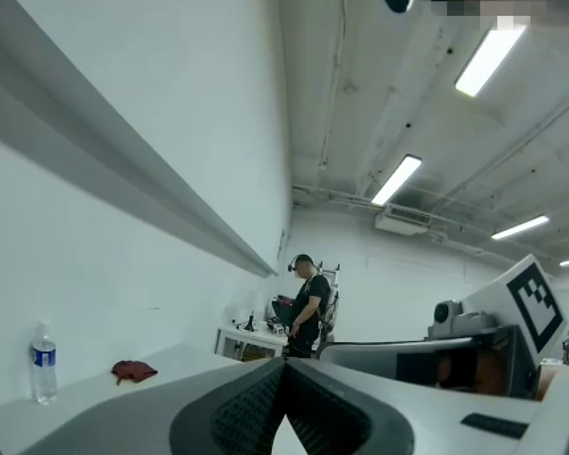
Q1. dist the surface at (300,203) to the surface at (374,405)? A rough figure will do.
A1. Roughly 4.0 m

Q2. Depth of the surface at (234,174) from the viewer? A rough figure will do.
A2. Roughly 1.0 m

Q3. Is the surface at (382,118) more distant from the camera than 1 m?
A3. Yep

